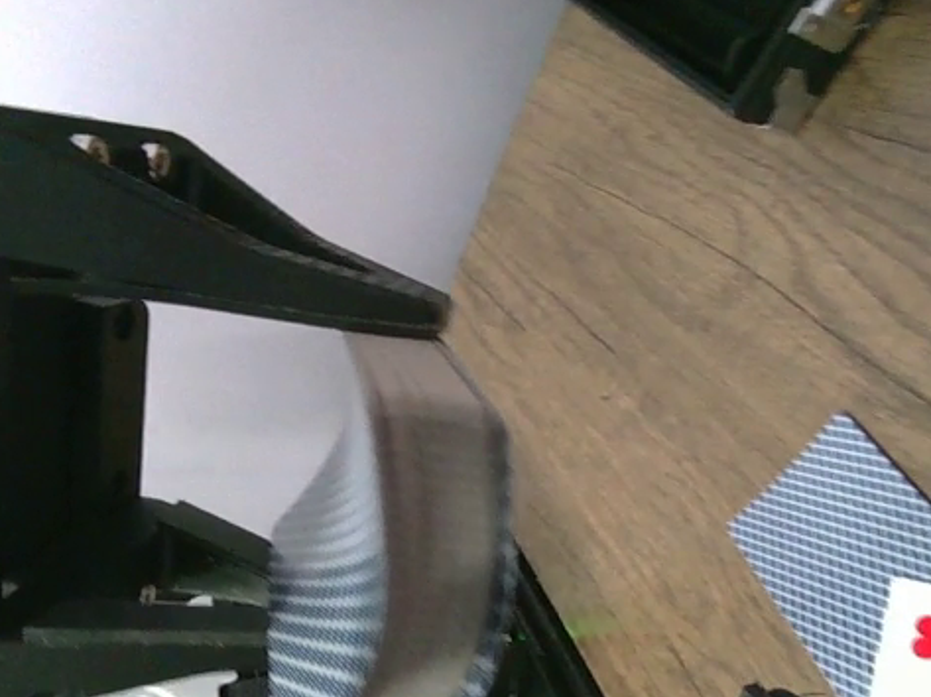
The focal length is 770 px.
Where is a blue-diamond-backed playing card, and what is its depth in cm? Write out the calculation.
Position in the image: (843, 526)
Opposite edges: (787, 618), (929, 503)
Size in the image = √((929 - 787)² + (618 - 503)²) = 183 px
Real size ≈ 6.0 cm
Depth = focal length · real size / size in the image = 770 · 6.0 / 183 = 25.2 cm
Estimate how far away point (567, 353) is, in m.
0.41
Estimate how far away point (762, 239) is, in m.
0.30
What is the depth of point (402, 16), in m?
0.49
